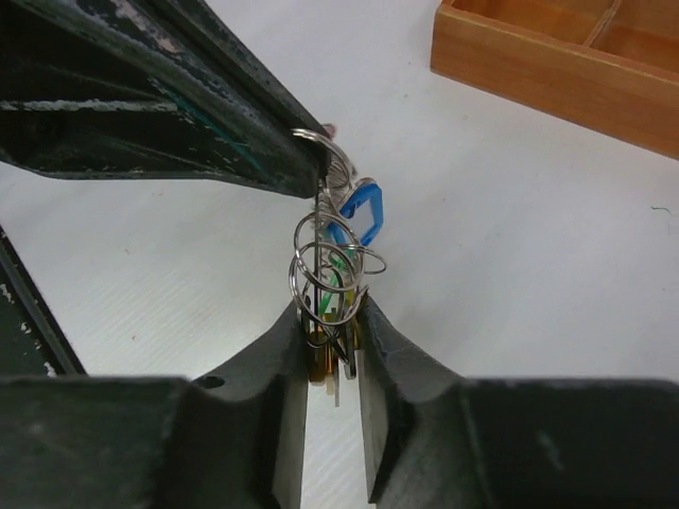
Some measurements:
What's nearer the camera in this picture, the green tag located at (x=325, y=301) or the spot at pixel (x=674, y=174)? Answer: the green tag located at (x=325, y=301)
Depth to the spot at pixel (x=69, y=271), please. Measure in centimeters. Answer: 26.6 cm
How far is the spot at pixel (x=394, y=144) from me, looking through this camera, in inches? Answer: 10.6 in
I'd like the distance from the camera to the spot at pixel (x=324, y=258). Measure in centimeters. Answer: 12.1 cm
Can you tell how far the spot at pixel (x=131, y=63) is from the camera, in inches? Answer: 3.0 in
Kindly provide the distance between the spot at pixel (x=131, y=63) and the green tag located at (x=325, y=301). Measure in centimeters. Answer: 7.5 cm
